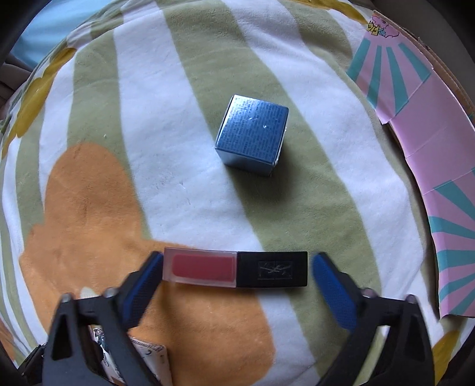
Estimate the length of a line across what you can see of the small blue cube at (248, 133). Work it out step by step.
Actual span: about 3.5 cm
Opposite edges: (220, 126), (282, 143)
Span in pixels = sqrt((282 - 220)^2 + (143 - 126)^2) = 64 px
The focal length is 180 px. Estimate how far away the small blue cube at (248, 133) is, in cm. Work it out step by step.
Depth = focal length * actual span / span in pixels = 180 * 3.5 / 64 = 9.8 cm
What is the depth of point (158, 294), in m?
0.104
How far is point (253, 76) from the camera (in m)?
0.131
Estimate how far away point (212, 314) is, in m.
0.099
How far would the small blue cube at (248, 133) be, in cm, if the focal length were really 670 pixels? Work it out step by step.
Depth = focal length * actual span / span in pixels = 670 * 3.5 / 64 = 36.6 cm
